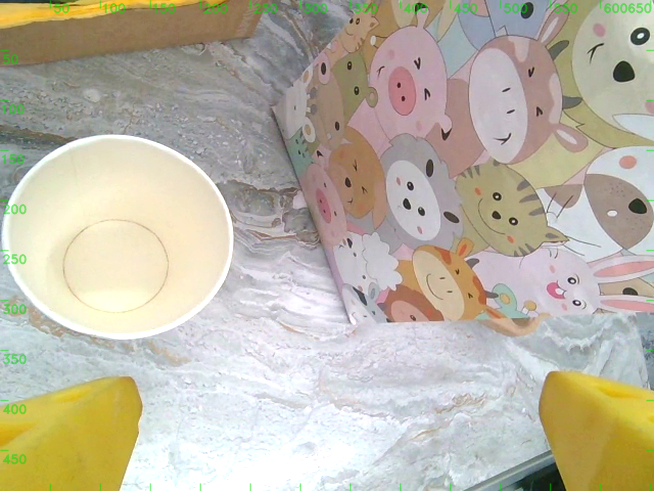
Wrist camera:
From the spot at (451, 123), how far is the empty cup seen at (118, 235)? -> 8.5 in
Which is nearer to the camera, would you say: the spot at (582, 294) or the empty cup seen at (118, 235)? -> the spot at (582, 294)
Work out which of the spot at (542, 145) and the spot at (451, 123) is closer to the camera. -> the spot at (542, 145)
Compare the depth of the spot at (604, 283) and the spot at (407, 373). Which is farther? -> the spot at (407, 373)
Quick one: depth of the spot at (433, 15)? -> 7.5 in
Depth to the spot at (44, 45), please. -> 10.1 in
